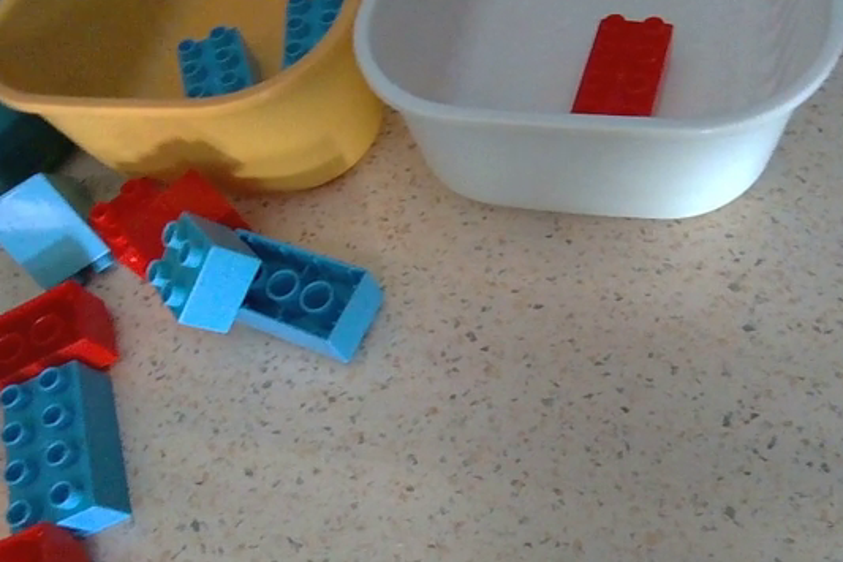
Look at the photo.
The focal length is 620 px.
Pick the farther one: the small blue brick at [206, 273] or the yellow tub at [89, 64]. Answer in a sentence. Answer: My answer is the yellow tub.
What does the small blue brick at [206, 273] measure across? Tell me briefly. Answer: 3.3 centimeters wide.
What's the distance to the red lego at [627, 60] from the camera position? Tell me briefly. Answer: Approximately 25.1 centimeters.
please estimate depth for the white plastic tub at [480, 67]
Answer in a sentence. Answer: I'd say 28.8 centimeters.
